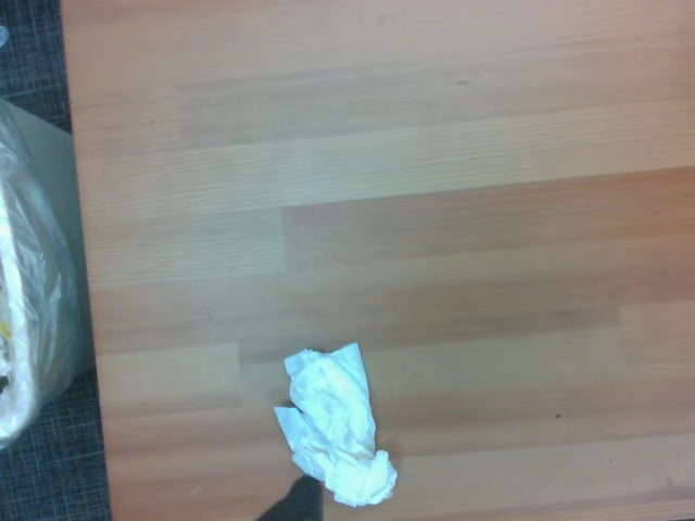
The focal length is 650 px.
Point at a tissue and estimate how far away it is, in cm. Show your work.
Pixel: (337, 429)
Endpoints: (287, 443), (373, 417)
Size in pixels = sqrt((373 - 287)**2 + (443 - 417)**2) = 90 px
True size ~ 6.7 cm
Depth = focal length * true size / size in pixels = 650 * 6.7 / 90 = 48.4 cm
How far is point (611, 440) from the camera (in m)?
0.493
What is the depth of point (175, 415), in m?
0.496
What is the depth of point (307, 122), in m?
0.491
